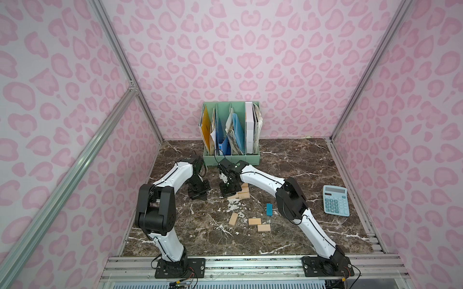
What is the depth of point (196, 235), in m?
0.84
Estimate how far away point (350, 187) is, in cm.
102.0
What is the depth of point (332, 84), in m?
0.99
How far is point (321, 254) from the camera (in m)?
0.65
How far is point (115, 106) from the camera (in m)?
0.82
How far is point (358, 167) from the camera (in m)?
1.03
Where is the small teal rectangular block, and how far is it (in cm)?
(269, 207), 91.6 cm
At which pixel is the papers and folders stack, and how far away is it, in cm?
(225, 132), 95.7 cm
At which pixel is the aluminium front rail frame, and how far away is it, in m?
(125, 271), 0.752 m
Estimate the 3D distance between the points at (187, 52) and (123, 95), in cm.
37.5
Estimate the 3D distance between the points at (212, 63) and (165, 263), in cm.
88.9
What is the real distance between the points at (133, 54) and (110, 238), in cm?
85.5
